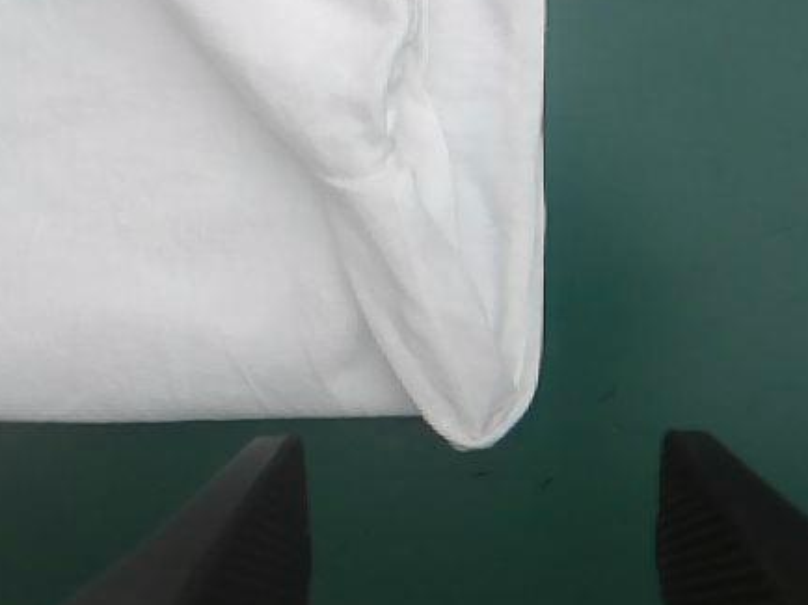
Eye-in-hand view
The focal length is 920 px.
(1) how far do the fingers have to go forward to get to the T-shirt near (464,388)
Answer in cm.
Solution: 13.0 cm
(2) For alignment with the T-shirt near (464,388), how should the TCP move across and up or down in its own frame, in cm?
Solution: left 0.1 cm / down 5.5 cm
